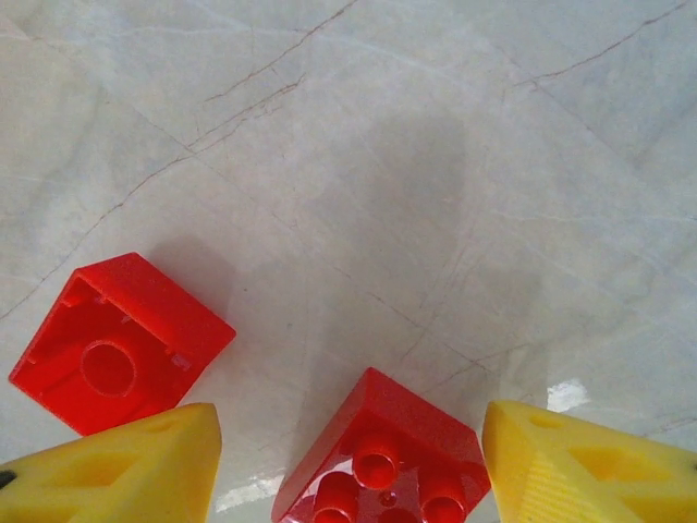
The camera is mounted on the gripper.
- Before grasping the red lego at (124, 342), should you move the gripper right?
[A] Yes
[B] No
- [B]
